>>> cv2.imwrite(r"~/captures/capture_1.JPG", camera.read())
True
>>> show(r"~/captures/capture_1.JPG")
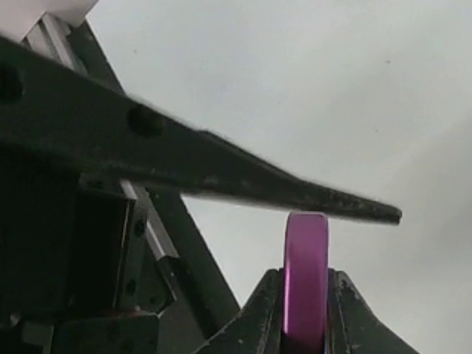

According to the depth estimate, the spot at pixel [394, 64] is 44.9 centimetres from the camera.
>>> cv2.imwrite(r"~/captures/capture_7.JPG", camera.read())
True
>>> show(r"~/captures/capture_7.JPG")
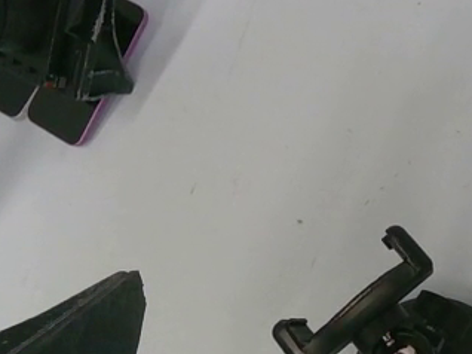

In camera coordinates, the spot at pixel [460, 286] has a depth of 40.0 centimetres.
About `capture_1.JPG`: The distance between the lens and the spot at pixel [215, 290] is 49.9 centimetres.
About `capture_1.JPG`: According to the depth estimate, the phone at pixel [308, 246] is 10.6 centimetres from the camera.
